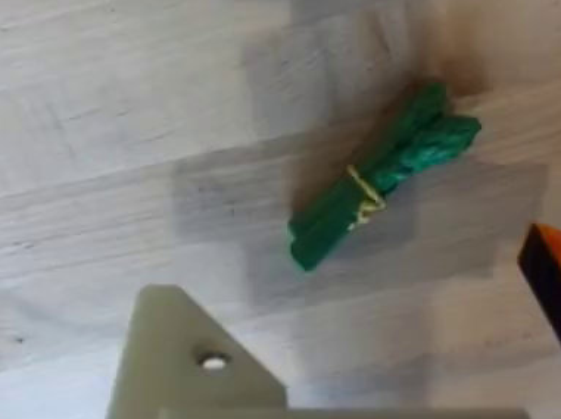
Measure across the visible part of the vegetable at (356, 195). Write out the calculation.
Physical span ≈ 9.1 cm
Endpoints: (290, 254), (450, 113)
Span in the image = √((450 − 290)² + (254 − 113)²) = 213 px
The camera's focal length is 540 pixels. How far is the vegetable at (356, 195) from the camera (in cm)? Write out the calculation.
Depth = focal length × physical span ÷ span in the image = 540 × 9.1 ÷ 213 = 23.1 cm
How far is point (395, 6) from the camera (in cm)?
23.0
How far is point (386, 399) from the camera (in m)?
0.307
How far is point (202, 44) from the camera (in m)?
0.231
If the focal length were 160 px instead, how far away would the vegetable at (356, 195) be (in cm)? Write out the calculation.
Depth = focal length × physical span ÷ span in the image = 160 × 9.1 ÷ 213 = 6.8 cm
